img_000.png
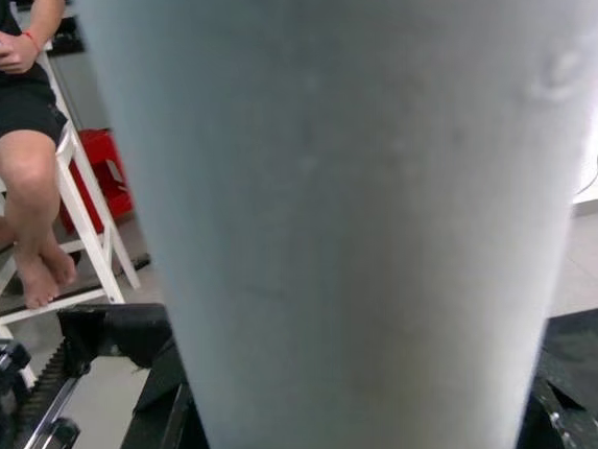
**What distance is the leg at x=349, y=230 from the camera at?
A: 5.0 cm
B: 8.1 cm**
A

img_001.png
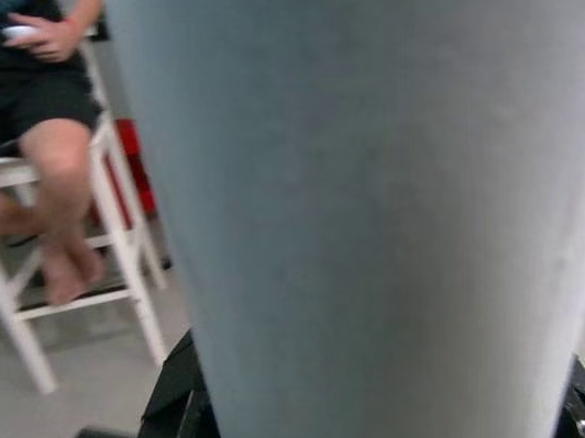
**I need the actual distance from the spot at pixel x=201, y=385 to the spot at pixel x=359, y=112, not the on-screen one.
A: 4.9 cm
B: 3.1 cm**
A

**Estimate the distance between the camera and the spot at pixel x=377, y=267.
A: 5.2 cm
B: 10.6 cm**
A

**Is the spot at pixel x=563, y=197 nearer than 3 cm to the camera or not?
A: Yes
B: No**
B

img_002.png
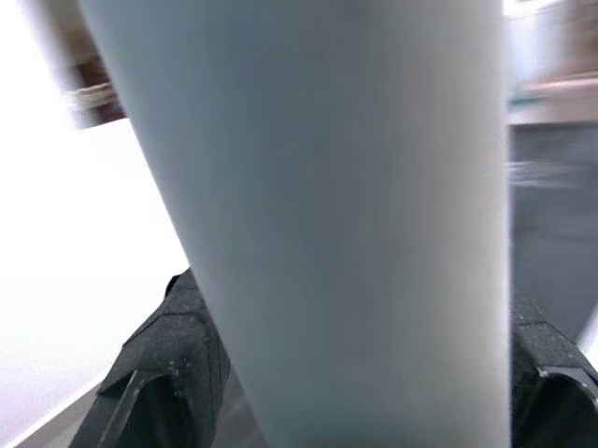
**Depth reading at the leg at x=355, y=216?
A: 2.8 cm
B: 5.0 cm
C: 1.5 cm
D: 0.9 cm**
B

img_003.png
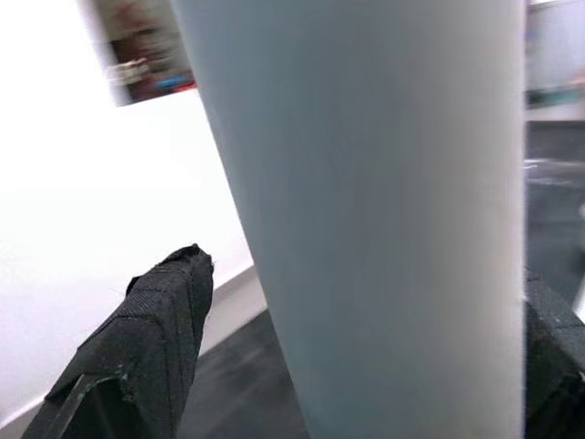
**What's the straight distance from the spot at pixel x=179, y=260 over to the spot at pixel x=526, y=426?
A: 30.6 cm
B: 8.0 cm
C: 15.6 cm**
B

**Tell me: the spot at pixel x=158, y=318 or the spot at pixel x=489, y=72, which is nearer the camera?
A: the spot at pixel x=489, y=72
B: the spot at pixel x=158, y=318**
A

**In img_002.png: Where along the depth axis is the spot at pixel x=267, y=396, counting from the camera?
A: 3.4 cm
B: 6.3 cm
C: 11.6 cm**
B

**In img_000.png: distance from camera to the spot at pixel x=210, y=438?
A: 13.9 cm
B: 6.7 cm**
B

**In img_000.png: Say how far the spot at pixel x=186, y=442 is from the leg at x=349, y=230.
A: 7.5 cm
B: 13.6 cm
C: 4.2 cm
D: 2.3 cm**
C

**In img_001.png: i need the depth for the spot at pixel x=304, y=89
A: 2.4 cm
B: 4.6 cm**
B

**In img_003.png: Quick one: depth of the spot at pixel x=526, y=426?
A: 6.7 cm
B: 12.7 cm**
A

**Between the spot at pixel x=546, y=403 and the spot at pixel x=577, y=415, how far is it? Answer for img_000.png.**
0.5 cm

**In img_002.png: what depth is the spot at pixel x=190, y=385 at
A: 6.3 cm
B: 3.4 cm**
A

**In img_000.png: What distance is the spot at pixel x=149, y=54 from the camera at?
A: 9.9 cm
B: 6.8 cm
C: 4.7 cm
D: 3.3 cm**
C

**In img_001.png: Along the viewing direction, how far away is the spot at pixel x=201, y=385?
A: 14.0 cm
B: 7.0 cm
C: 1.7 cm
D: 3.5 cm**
B

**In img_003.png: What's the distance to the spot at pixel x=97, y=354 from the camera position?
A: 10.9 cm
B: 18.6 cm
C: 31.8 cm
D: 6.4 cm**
D

